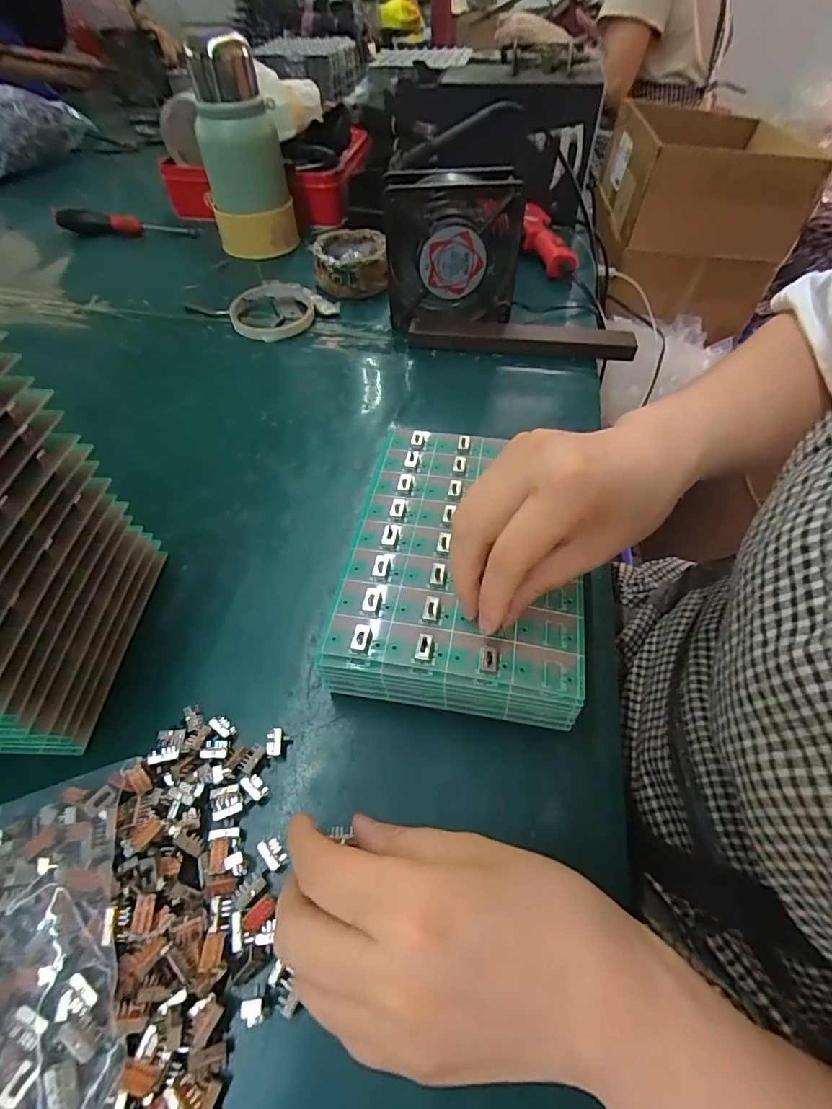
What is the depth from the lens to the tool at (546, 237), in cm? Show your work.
Edge pixels: (525, 206), (573, 274)
Real size across the view ~ 9.9 cm
Size in the image = sqrt((573 - 525)**2 + (274 - 206)**2) = 83 px
Focal length ~ 480 px
Distance = focal length * real size / size in the image = 480 * 9.9 / 83 = 57.3 cm
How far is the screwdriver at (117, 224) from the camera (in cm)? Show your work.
Edge pixels: (52, 214), (198, 237)
Real size across the view ~ 19.4 cm
Size in the image = sqrt((198 - 52)**2 + (237 - 214)**2) = 148 px
Distance = focal length * real size / size in the image = 480 * 19.4 / 148 = 62.9 cm
